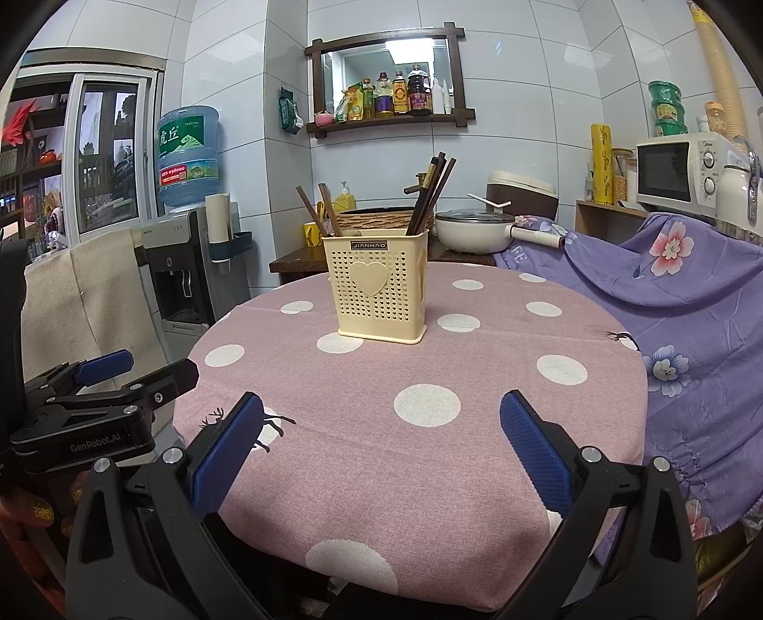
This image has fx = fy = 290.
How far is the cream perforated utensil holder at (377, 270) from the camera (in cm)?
42.6
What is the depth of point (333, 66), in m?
1.109
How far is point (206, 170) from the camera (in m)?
0.867
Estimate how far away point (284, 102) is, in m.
0.953
